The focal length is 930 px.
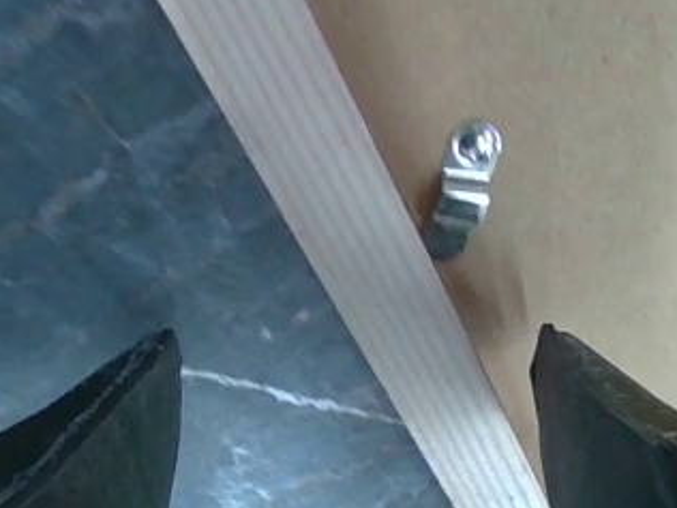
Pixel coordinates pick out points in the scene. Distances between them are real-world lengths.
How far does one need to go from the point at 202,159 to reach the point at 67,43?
0.025 metres

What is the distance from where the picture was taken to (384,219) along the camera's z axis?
5.24 inches

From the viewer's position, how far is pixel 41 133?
0.133m

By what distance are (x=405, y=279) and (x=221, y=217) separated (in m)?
0.030

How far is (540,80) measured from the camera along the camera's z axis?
0.135 meters

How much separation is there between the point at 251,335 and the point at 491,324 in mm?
41

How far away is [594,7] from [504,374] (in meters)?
0.066

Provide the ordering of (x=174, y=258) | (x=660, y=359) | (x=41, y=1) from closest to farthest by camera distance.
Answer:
1. (x=41, y=1)
2. (x=174, y=258)
3. (x=660, y=359)

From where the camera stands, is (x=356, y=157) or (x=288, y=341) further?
(x=288, y=341)

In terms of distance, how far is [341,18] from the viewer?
12.4cm

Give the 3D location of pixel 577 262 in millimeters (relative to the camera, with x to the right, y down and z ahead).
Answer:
(40, 1, 153)

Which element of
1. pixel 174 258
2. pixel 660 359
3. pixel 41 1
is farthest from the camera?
pixel 660 359

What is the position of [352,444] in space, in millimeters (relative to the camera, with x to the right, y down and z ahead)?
(3, 36, 176)

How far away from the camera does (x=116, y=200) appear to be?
14.1 centimetres

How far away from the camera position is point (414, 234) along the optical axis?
0.445 feet

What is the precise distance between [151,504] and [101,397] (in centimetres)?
1.9

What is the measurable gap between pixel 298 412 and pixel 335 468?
0.017 metres

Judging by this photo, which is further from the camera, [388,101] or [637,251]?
[637,251]

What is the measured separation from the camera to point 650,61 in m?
0.136

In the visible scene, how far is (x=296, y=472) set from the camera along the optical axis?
0.177 metres

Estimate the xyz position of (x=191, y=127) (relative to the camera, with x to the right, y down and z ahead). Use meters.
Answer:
(-0.021, -0.019, 0.137)

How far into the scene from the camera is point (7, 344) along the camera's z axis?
0.150 metres
